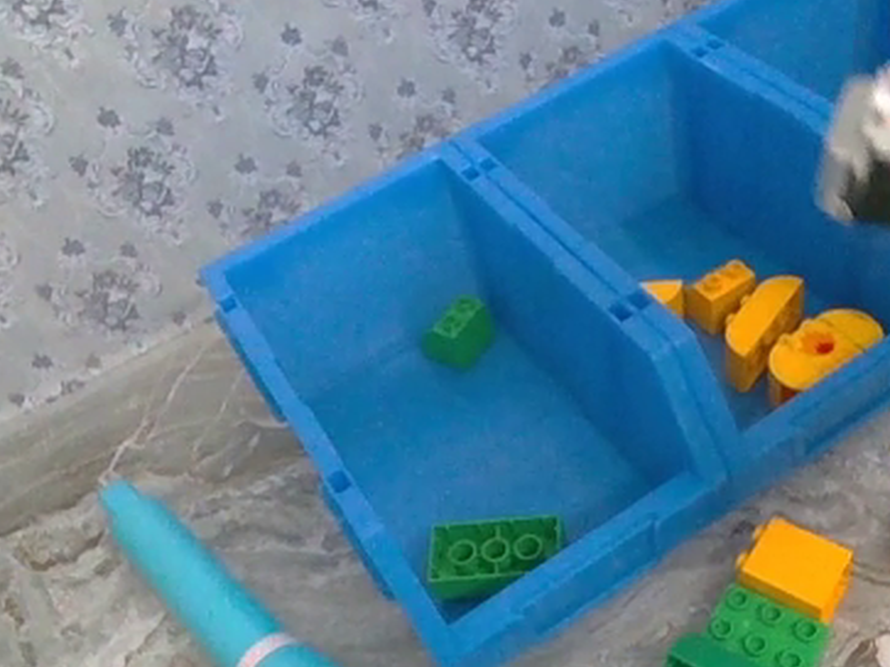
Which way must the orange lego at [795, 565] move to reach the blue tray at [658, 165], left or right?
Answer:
left
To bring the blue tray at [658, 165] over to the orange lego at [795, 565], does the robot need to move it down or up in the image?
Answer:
down
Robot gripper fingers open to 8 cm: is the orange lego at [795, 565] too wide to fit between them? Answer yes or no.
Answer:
no
